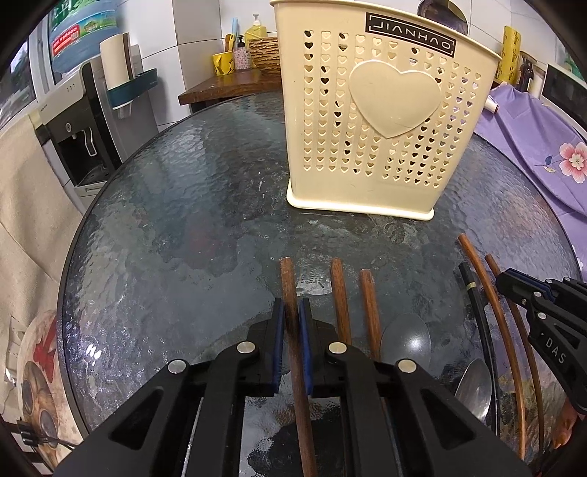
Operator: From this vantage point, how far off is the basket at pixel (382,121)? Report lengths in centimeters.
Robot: The camera is 11.3 cm from the basket at pixel (382,121).
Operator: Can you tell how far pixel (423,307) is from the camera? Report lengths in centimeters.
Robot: Approximately 12.8 cm.
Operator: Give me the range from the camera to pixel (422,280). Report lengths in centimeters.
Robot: About 14.1 cm.
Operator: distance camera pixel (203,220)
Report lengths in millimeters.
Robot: Roughly 179 mm.
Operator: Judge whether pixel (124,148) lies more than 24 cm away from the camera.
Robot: Yes.
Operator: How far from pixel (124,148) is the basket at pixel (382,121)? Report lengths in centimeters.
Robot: They're about 76.2 cm apart.
